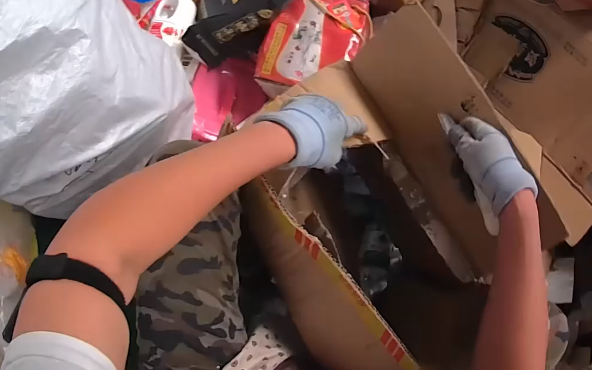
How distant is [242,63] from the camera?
1070 mm

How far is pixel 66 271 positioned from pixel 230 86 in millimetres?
875

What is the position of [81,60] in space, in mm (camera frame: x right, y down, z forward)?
(-307, -165, 431)

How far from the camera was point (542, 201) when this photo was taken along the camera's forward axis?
387 millimetres

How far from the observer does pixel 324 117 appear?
392 millimetres

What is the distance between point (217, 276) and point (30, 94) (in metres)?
0.353

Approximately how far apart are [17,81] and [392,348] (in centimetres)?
59.4

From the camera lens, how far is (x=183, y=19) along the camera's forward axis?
993 mm

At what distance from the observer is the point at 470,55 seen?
37.95 inches

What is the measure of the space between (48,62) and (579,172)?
1270mm

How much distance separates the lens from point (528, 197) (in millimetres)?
326

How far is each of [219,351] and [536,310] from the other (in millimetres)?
368

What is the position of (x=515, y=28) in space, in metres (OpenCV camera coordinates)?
(0.670, -0.457, 0.890)

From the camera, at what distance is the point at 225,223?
0.435 m

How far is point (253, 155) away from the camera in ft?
1.130

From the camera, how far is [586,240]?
0.916 metres

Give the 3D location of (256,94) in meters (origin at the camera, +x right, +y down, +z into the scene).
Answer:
(-0.113, -0.258, 1.019)

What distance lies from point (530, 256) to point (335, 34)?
28.25 inches
